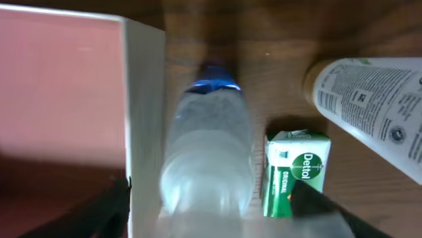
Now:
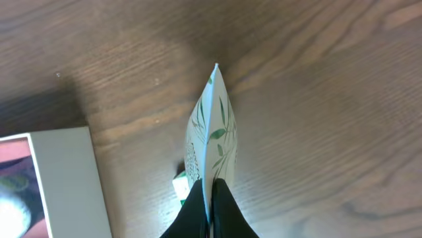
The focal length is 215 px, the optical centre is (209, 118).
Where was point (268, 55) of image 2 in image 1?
out of view
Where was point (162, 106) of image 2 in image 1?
[281, 34]
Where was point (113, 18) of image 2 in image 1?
out of view
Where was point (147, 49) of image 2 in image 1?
out of view
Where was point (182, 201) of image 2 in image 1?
[272, 168]
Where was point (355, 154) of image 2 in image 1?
out of view
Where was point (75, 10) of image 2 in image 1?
out of view
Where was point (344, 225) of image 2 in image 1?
out of view
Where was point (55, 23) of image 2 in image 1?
out of view
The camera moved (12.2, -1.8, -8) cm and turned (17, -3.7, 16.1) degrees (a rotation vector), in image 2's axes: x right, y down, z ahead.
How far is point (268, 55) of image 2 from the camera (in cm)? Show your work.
In image 1: out of view, so can't triangulate
Depth: about 26.9 cm
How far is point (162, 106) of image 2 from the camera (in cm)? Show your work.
In image 1: (281, 34)
Lens distortion: small
With the camera's turn undone = (281, 34) rotated by (-17, 3.7, -16.1) degrees = (274, 83)
Shift in x = 274 - 162 = 112 px
Pixels from centre = 274 - 209 = 65 px
Depth = (focal length * move right - pixels from centre * move ahead) / shift = (215 * 12.2 - 65 * (-8)) / 112 = (2623 - (-520)) / 112 = 3143 / 112 = 28.1 cm
